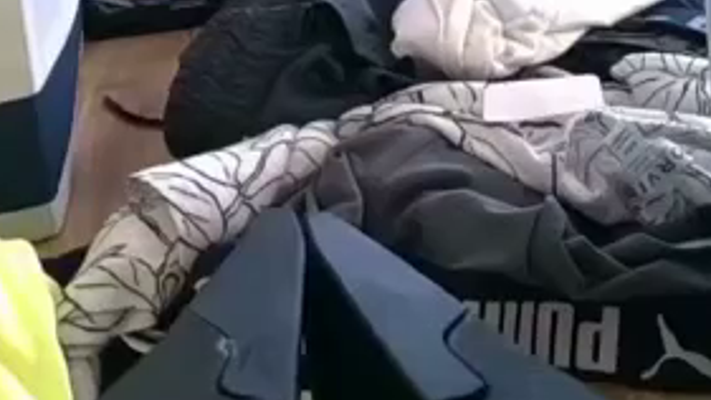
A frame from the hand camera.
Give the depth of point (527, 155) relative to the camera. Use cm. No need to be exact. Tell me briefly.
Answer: From the viewpoint of this photo, point (527, 155) is 37 cm away.
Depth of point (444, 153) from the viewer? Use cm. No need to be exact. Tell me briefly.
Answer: The depth of point (444, 153) is 37 cm.
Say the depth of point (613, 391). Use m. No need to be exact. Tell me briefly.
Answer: In camera coordinates, point (613, 391) has a depth of 0.33 m.
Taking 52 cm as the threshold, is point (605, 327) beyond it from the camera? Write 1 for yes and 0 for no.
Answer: 0
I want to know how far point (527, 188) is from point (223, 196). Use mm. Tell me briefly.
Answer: Measured in 3D, the distance from point (527, 188) to point (223, 196) is 126 mm.
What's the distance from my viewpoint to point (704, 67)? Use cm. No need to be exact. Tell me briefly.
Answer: From where the picture was taken, point (704, 67) is about 43 cm away.
